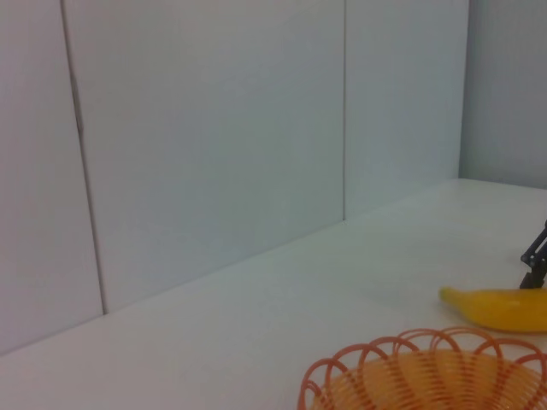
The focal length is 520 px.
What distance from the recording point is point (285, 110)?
65.6cm

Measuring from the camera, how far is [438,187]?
0.971 metres

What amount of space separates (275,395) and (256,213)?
0.291 metres

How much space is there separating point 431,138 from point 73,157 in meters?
0.660

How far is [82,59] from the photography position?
0.464 meters

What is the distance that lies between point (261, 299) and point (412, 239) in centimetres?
26.0

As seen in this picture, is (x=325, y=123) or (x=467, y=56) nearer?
(x=325, y=123)

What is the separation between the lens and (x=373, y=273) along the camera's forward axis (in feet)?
1.965

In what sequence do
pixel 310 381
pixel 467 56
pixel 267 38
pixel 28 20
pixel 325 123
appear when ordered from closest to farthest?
pixel 310 381
pixel 28 20
pixel 267 38
pixel 325 123
pixel 467 56

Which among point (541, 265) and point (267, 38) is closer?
point (541, 265)

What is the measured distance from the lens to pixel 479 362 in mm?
363

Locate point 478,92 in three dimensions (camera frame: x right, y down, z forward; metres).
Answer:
(0.397, -0.217, 0.992)

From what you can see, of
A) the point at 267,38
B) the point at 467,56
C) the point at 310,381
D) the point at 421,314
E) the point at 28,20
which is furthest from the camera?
the point at 467,56

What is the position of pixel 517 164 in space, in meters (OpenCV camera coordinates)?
(0.461, -0.080, 0.970)

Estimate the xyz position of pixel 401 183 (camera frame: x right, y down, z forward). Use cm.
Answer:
(22.7, -4.1, 88.8)

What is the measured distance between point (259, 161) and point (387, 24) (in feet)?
1.053

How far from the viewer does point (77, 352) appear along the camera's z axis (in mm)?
463

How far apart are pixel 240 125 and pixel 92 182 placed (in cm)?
19.1

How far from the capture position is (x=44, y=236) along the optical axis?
0.467 m

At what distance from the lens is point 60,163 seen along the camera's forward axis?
466 millimetres

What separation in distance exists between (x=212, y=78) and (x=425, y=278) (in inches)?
12.68

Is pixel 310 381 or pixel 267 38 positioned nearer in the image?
pixel 310 381

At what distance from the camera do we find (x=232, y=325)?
49.6 cm
